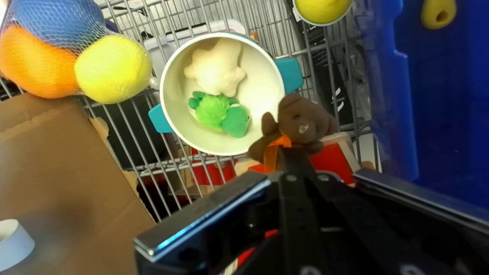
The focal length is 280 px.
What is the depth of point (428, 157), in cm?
33.4
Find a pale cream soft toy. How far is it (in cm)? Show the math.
Position in the image: (216, 73)
Edge pixels: (193, 52), (243, 78)
Apparent size = sqrt((243 - 193)**2 + (78 - 52)**2) = 56 px
Real size ~ 6.0 cm
Depth = focal length * real size / apparent size = 280 * 6.0 / 56 = 30.0 cm
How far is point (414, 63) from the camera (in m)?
0.290
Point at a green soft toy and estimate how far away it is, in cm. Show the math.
Position in the image: (221, 114)
Edge pixels: (188, 100), (249, 123)
Apparent size = sqrt((249 - 188)**2 + (123 - 100)**2) = 65 px
Real size ~ 7.4 cm
Depth = focal length * real size / apparent size = 280 * 7.4 / 65 = 31.9 cm
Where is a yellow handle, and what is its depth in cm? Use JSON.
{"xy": [438, 12], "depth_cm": 25.6}
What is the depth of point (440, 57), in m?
0.282
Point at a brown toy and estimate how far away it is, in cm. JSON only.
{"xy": [306, 123], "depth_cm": 17.1}
